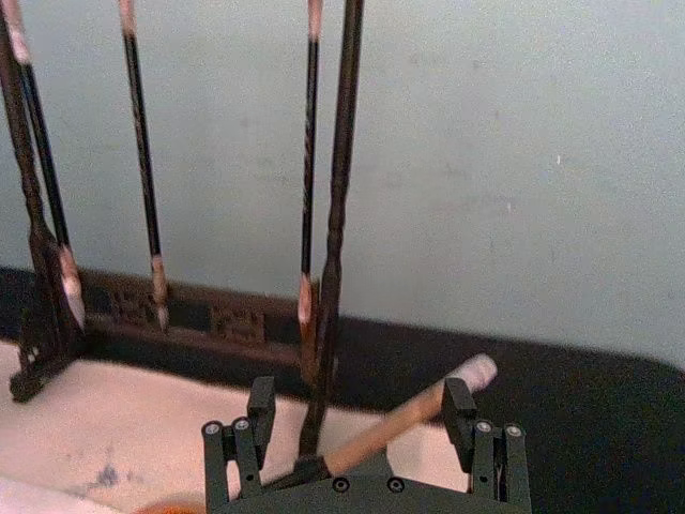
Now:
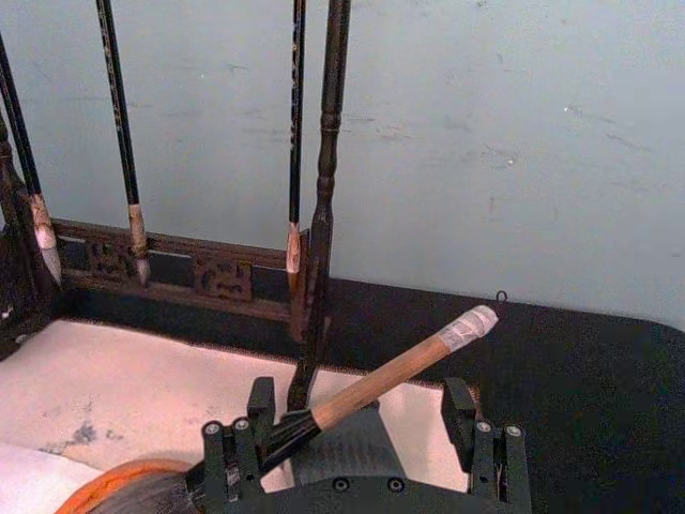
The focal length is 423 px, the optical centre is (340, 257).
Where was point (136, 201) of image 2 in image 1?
[158, 253]
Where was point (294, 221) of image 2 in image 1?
[306, 271]
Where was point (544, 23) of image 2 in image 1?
[535, 82]
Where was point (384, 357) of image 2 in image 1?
[391, 396]
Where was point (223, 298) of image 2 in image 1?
[237, 342]
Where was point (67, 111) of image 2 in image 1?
[90, 161]
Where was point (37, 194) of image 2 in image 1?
[66, 245]
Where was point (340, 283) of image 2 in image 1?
[348, 322]
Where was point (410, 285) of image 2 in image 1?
[415, 323]
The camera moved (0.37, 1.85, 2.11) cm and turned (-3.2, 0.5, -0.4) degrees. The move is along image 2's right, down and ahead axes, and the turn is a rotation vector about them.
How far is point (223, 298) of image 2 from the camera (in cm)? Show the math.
Match in image 1: (237, 342)
Lens distortion: small
With the camera's turn undone = (237, 342) rotated by (3.2, -0.5, 0.4) degrees = (234, 317)
Shift in y = 317 − 298 = 19 px
Pixels from centre = 317 − 257 = 60 px
Depth = (focal length × move down − pixels from centre × move ahead) ÷ shift = (423 × 1.85 − 60 × 2.11) ÷ 19 = (782.55 − 126.6) ÷ 19 = 655.95 ÷ 19 = 34.5 cm
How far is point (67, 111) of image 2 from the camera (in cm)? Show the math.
Match in image 1: (90, 161)
Lens distortion: small
With the camera's turn undone = (90, 161) rotated by (3.2, -0.5, 0.4) degrees = (82, 133)
Shift in y = 133 − 111 = 22 px
Pixels from centre = 133 − 257 = -124 px
Depth = (focal length × move down − pixels from centre × move ahead) ÷ shift = (423 × 1.85 − (-124) × 2.11) ÷ 22 = (782.55 − (-261.64)) ÷ 22 = 1044.19 ÷ 22 = 47.5 cm
